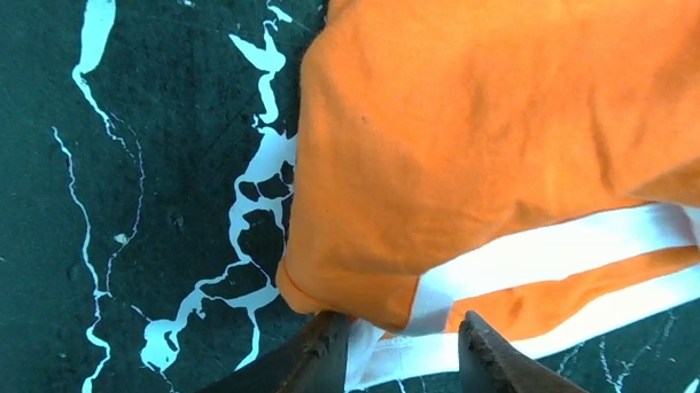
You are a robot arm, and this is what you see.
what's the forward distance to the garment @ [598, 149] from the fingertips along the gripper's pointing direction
0.6 centimetres
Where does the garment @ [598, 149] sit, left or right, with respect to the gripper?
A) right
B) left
A
